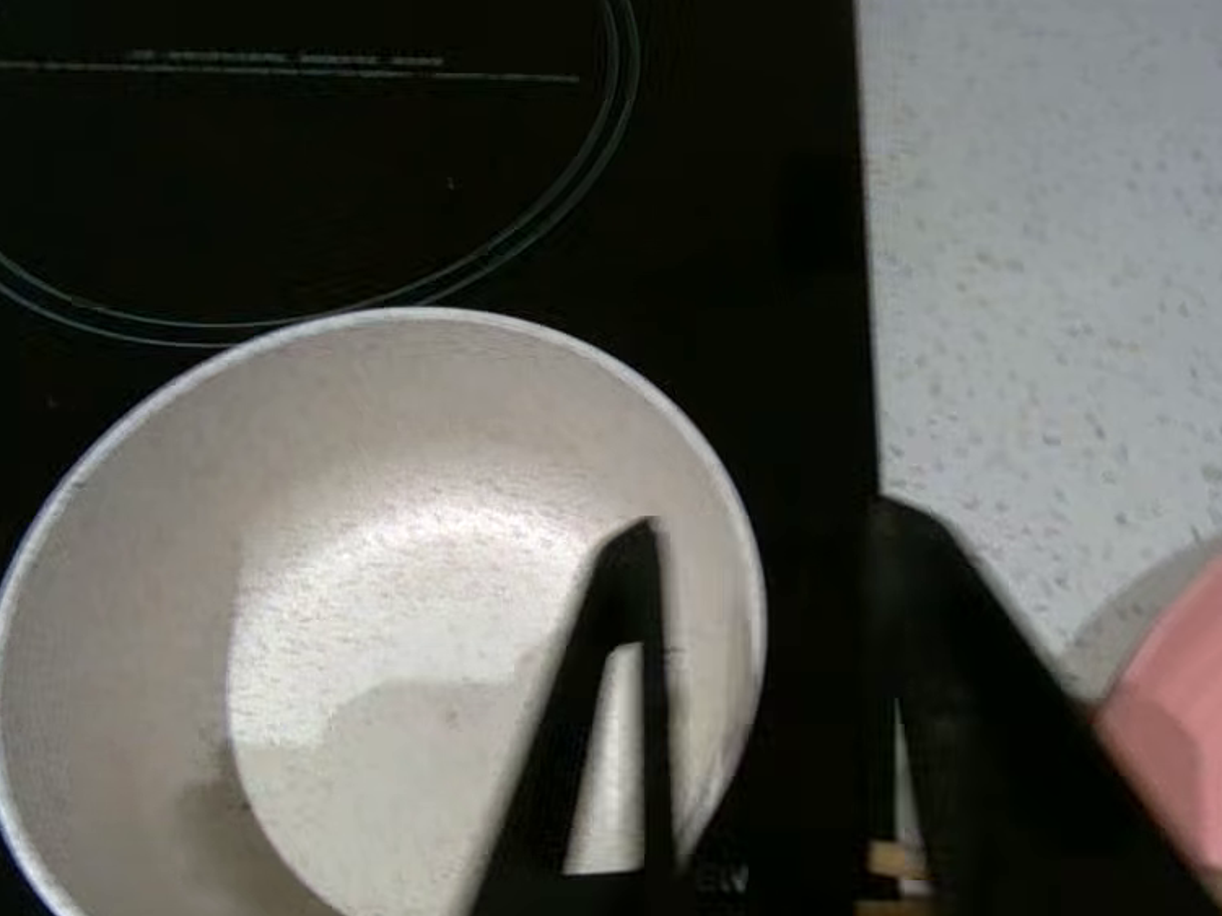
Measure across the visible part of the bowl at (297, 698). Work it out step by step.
True size ≈ 12.1 cm
Opposite edges: (19, 869), (709, 446)
Apparent size = sqrt((709 - 19)^2 + (869 - 446)^2) = 809 px
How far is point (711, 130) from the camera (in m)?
0.279
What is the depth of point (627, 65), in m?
0.291
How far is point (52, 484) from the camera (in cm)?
23.4
